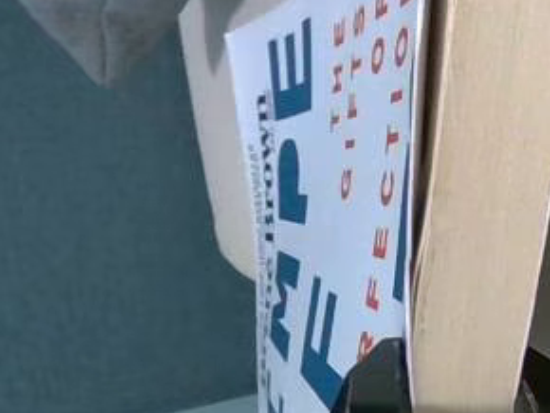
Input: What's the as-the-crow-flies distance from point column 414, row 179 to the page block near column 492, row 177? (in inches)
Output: About 0.3in
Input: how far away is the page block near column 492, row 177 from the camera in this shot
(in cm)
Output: About 7.7cm
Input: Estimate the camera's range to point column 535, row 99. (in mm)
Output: About 76mm
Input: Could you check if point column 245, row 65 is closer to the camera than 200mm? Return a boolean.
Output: False
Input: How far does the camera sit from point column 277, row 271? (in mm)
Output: About 219mm
